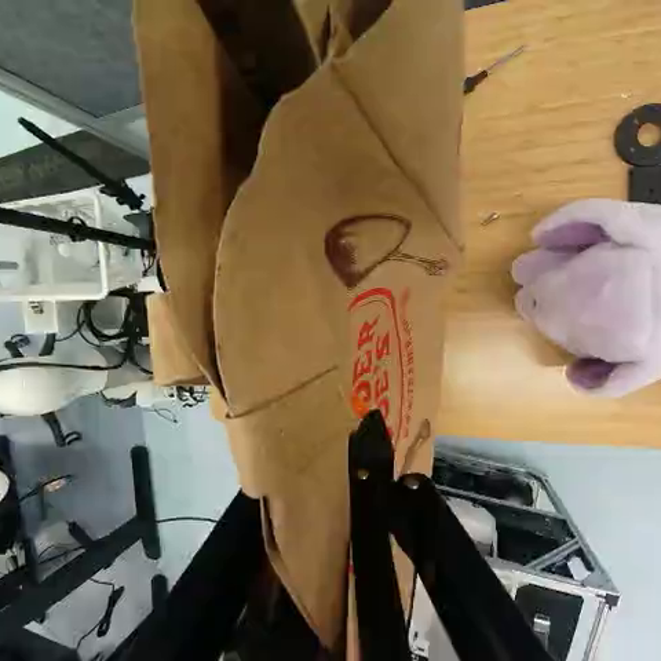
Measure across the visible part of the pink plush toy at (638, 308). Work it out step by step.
Physical size ≈ 17.0 cm
Edges: (638, 203), (638, 387)
Apparent size = 387 - 203 = 184 px
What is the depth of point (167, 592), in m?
1.685
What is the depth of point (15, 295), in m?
0.722
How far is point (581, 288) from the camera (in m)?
0.301
